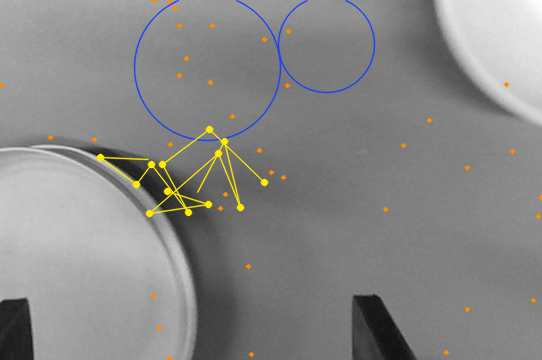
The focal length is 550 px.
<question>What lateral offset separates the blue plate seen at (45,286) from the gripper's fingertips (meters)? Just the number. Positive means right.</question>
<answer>-0.115</answer>
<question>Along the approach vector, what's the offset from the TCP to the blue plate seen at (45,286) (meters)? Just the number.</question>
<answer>0.204</answer>
